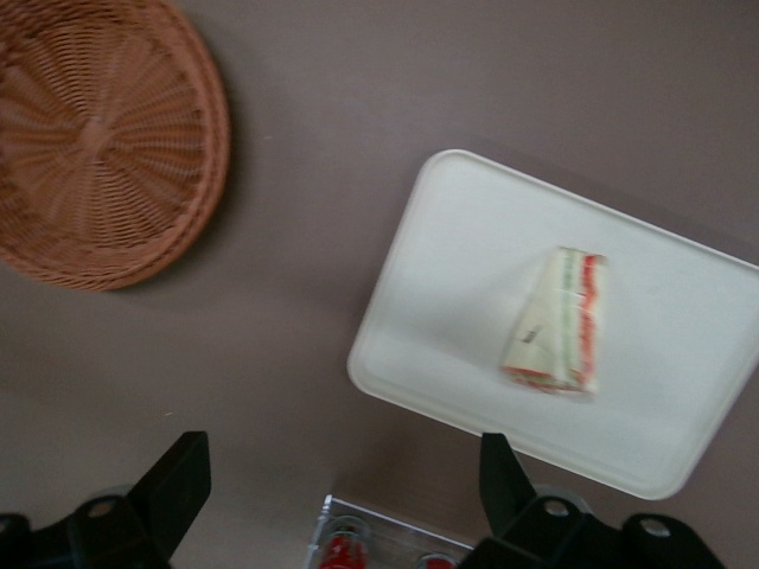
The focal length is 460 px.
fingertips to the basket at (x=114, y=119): 440 millimeters
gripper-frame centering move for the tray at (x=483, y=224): right: 113 millimeters; up: 68 millimeters
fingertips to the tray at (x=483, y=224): 332 millimeters
